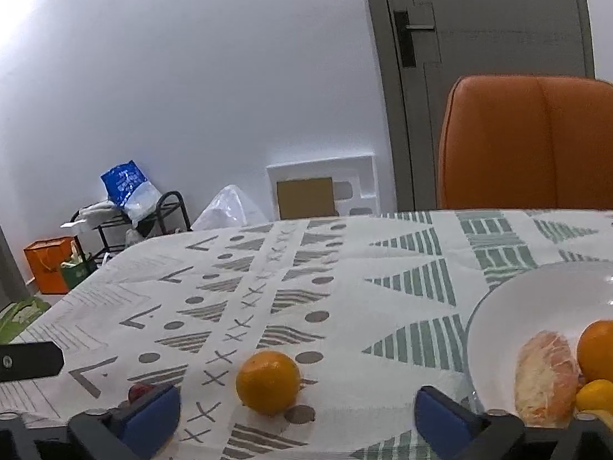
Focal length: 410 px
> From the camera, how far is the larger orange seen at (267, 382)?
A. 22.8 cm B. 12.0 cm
A.
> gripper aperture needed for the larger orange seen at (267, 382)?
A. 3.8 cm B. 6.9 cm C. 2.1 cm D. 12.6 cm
A.
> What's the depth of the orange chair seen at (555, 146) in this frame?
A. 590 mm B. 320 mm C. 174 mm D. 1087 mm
A.
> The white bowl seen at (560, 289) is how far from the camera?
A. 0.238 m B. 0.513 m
A.
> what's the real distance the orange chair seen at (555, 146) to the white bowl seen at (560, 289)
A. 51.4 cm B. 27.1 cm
A.
